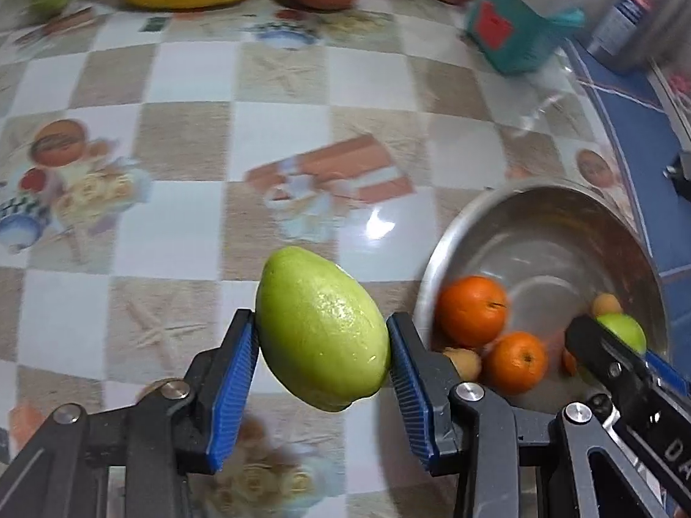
Pushing the pale green fruit near [323, 334] to the teal box near [517, 39] moves it, in depth from the camera, farther
Since the teal box near [517, 39] won't move, the pale green fruit near [323, 334] must go to the right in the image to meet it.
Horizontal move in the image needed to bring the pale green fruit near [323, 334] to the big steel bowl near [557, 246]: right.
Pushing the pale green fruit near [323, 334] to the big steel bowl near [557, 246] moves it, in depth from the camera, farther
